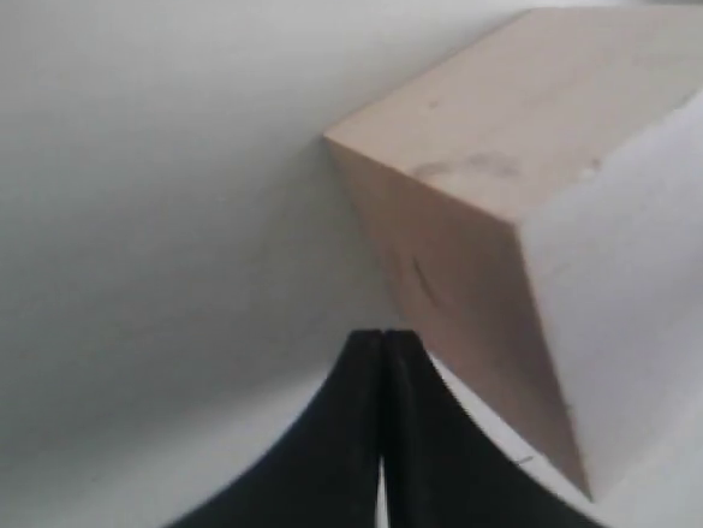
Is the large cube at pixel (x=559, y=190) at a distance of less than 4 cm from the tips of the gripper fingers? (Y/N) -> N.
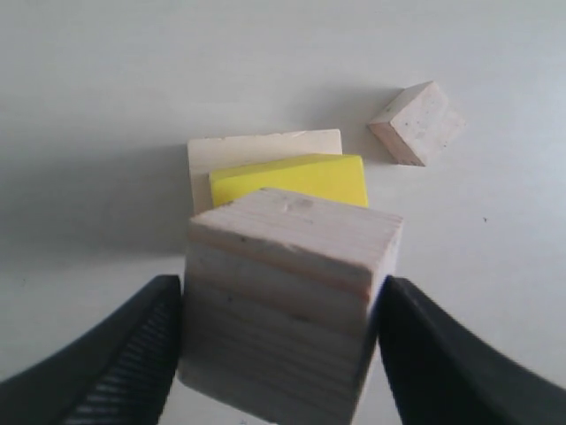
Is the small cube at pixel (x=419, y=123) at a distance of less than 36 cm from the tips of the gripper fingers? (Y/N) -> Y.
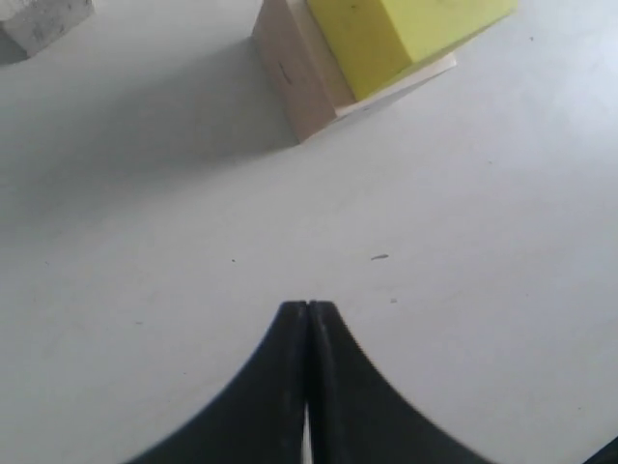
Is the yellow cube at pixel (x=380, y=41) at a distance of less than 20 cm from the tips of the gripper fingers? (Y/N) -> Y.
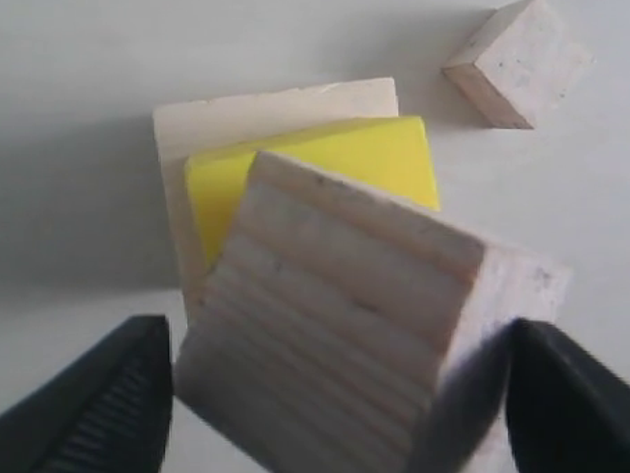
Is the small cube at pixel (x=523, y=61) at a distance of less than 9.5 cm from the tips of the gripper fingers? (Y/N) -> N.
